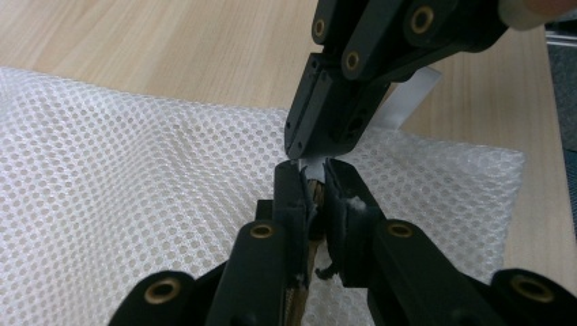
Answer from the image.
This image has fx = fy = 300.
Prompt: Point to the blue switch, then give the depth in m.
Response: No blue switch in view.

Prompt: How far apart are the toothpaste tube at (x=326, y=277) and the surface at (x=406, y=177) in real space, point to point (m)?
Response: No toothpaste tube in this image.

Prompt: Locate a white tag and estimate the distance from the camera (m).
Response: (x=407, y=102), 0.117 m

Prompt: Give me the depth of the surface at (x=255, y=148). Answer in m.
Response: Approximately 0.129 m.

